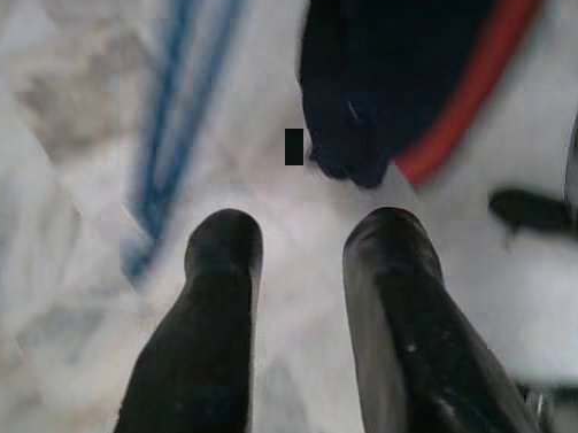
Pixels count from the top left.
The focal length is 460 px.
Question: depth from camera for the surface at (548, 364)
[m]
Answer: 0.642

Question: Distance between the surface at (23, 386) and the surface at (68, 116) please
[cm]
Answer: 53.4

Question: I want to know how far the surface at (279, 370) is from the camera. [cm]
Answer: 72.7

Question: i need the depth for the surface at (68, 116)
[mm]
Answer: 939

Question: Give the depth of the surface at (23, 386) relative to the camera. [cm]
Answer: 82.6

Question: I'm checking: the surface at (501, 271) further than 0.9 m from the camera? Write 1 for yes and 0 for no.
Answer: 0

